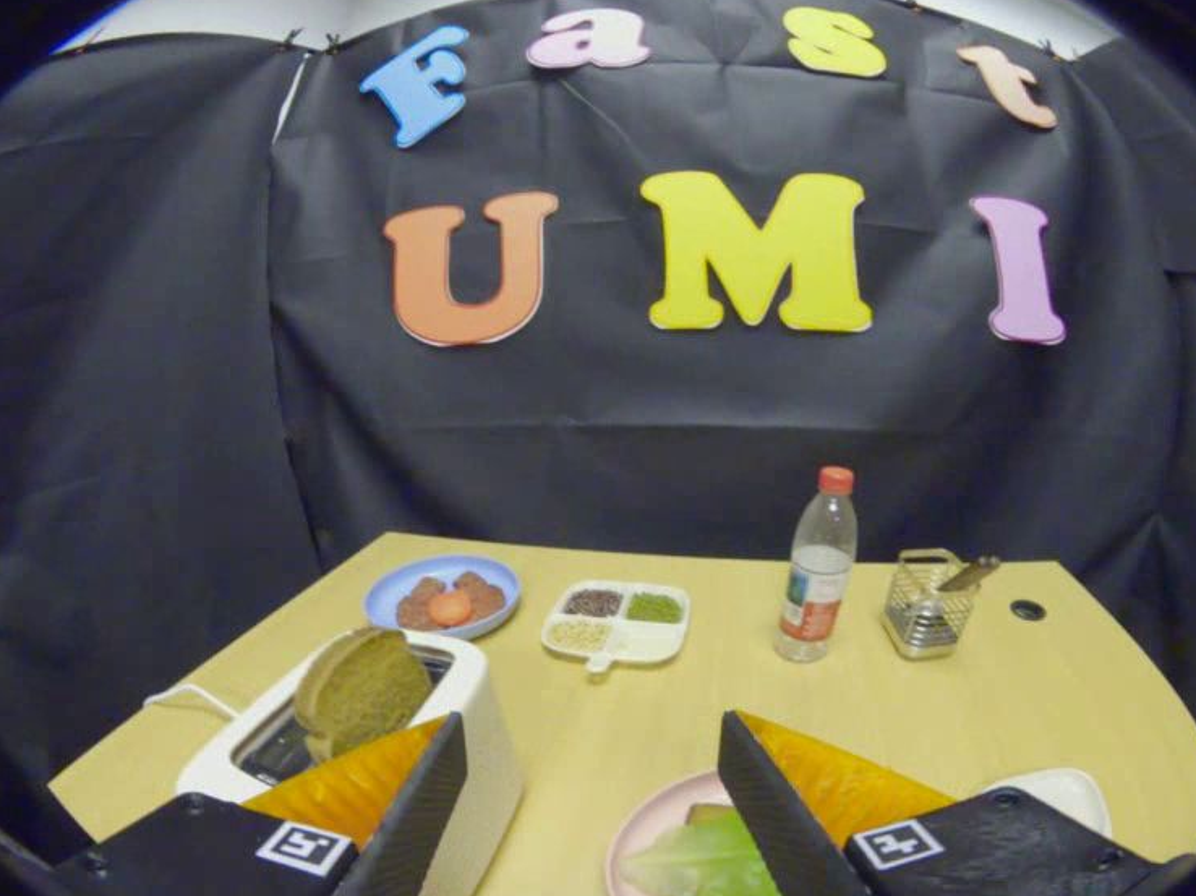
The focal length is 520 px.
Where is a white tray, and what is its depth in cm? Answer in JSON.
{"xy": [639, 642], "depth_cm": 52.1}
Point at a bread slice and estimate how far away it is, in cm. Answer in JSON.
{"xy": [367, 687], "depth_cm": 21.2}
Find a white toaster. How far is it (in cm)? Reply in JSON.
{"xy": [250, 755], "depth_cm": 17.7}
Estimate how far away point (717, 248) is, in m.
0.72
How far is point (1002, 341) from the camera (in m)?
0.65
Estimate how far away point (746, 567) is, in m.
0.69
